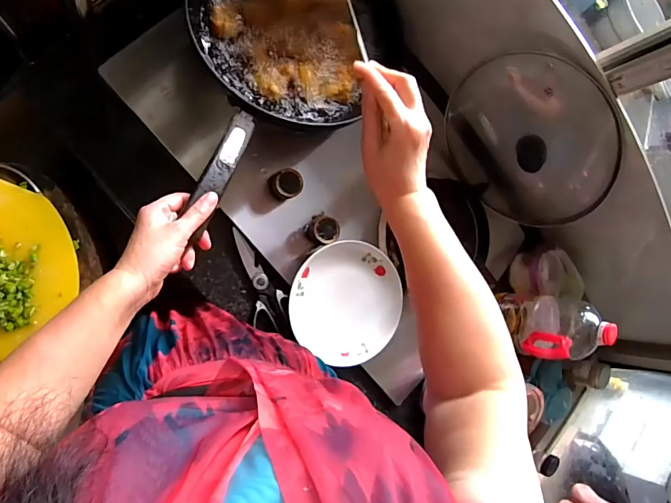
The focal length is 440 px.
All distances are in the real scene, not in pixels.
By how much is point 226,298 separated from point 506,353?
1.383 ft

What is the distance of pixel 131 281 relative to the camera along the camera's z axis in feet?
1.194

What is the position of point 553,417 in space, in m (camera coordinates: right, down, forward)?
(0.511, 0.369, 0.855)

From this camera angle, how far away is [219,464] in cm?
23.4

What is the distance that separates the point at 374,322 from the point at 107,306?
459mm

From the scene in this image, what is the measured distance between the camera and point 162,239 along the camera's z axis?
38.8 cm

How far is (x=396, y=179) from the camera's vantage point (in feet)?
1.324

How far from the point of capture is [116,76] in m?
0.580

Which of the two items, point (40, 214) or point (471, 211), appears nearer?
point (40, 214)

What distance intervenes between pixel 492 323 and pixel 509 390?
0.204 ft

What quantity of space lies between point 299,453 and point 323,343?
0.425 m

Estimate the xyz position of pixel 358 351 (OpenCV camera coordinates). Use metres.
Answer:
(0.042, 0.158, 0.695)

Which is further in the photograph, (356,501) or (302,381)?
(302,381)

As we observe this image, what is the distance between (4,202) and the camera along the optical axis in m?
0.516

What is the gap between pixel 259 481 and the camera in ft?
0.739

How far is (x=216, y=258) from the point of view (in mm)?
637

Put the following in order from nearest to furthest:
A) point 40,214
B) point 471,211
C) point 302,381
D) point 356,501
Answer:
point 356,501, point 302,381, point 40,214, point 471,211

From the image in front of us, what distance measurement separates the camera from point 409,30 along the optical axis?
757 mm

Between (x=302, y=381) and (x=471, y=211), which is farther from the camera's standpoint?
(x=471, y=211)

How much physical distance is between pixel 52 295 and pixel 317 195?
44.3 cm

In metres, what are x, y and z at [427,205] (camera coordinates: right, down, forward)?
(0.091, -0.042, 0.422)

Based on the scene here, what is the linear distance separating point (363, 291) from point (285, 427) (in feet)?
1.453

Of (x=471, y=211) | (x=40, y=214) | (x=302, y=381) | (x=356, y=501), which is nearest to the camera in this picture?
(x=356, y=501)
